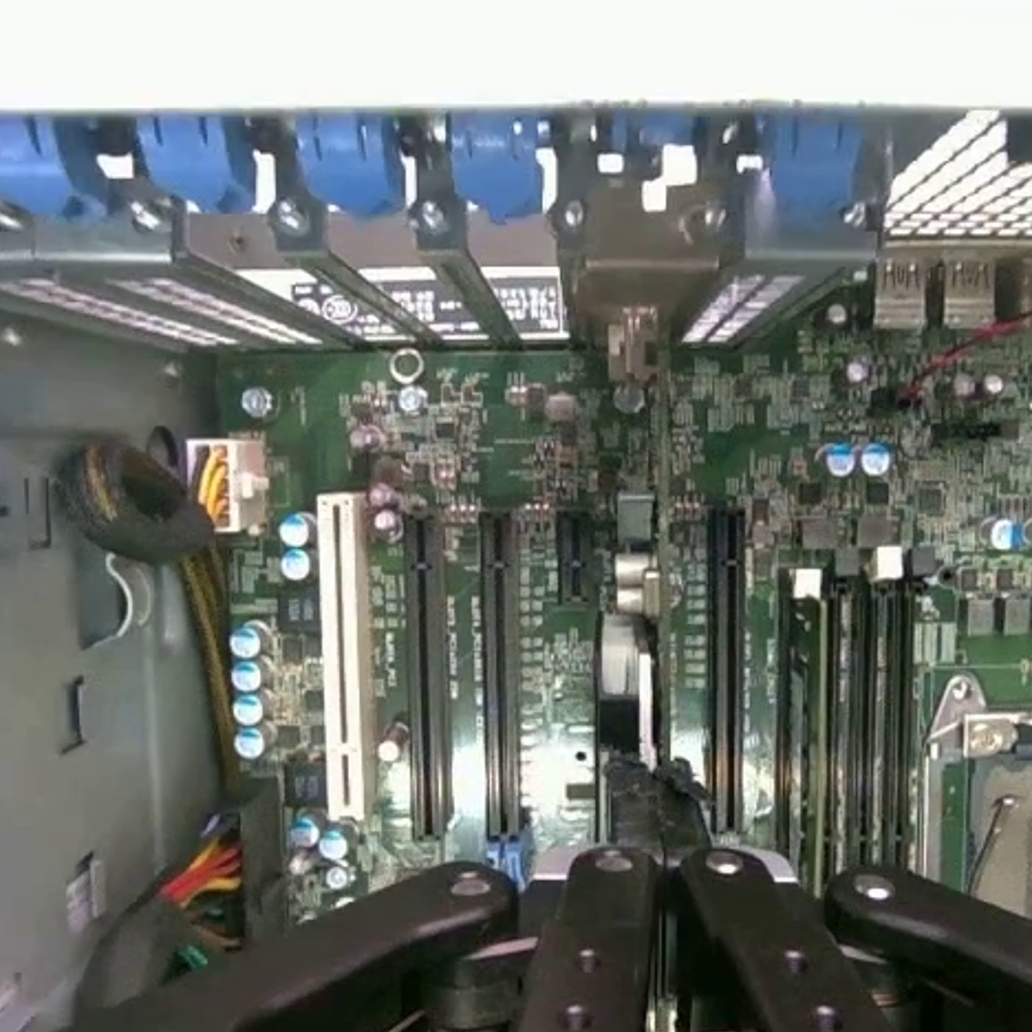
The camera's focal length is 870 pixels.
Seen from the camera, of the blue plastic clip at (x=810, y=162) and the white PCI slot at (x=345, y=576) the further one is the white PCI slot.
